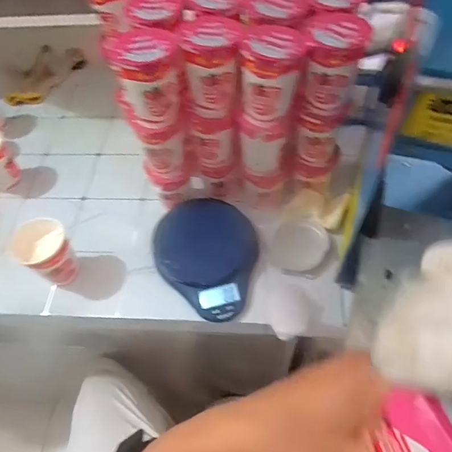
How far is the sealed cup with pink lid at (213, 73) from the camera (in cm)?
44.9
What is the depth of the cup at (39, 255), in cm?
51.7
